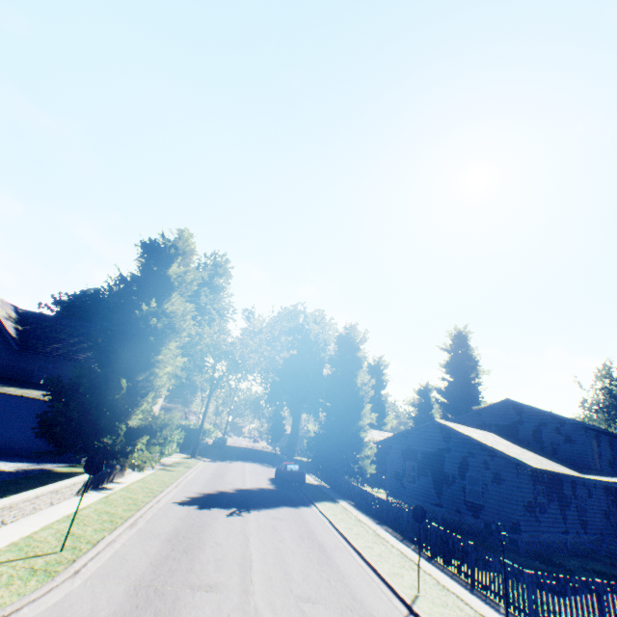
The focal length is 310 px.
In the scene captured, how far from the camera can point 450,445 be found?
850 inches

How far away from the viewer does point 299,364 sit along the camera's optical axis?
58.6 metres

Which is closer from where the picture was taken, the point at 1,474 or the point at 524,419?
the point at 1,474

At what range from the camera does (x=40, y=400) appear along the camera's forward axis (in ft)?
68.5

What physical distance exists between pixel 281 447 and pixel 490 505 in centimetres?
5619

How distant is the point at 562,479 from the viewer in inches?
795

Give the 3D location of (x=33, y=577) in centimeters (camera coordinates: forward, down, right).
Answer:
(681, 595, -608)

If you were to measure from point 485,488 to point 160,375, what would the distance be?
20.8m

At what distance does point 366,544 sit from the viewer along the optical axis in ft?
43.8

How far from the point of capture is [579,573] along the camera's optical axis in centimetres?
1500

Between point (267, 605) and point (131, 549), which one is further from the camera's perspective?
point (131, 549)

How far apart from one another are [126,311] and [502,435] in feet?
106

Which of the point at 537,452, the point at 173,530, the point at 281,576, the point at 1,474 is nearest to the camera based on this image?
the point at 281,576

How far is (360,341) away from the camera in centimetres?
3325

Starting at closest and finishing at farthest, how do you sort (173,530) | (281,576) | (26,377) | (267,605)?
(267,605) < (281,576) < (173,530) < (26,377)

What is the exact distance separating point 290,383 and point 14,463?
179 ft

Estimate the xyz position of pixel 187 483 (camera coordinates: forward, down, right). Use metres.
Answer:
(19.94, 11.31, -7.82)

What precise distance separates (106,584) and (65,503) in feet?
21.8

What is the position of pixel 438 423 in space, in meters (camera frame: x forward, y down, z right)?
(22.97, 8.58, 9.65)

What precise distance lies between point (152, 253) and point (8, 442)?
15.2 metres

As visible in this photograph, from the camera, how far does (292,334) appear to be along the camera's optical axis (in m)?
61.8

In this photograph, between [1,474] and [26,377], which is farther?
[26,377]

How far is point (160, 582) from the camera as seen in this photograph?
771cm
